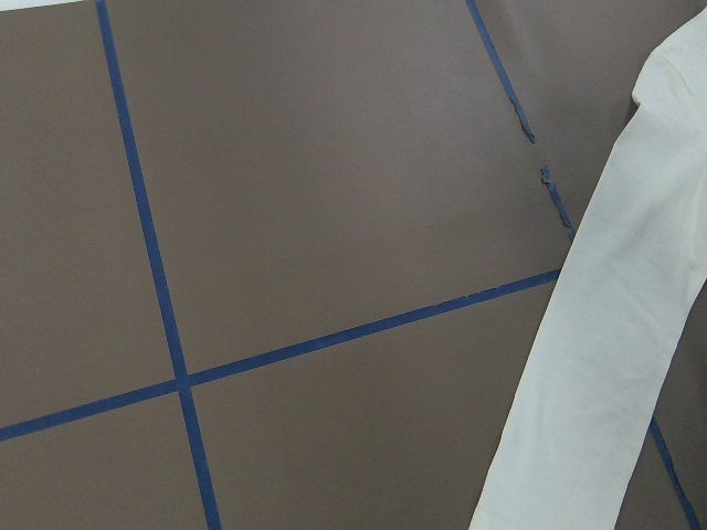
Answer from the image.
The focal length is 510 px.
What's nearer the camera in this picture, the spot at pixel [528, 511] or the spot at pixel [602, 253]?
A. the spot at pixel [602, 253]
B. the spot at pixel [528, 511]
B
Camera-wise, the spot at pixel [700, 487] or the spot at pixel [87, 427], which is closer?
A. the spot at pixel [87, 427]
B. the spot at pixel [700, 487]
A
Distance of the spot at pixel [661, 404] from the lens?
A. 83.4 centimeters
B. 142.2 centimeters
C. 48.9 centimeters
C
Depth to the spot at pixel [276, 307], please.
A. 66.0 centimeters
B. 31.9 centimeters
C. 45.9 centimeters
C
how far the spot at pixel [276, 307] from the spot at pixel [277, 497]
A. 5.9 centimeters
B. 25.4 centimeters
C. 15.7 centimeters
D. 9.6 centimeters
C
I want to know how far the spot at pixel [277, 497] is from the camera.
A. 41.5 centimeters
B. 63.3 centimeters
A
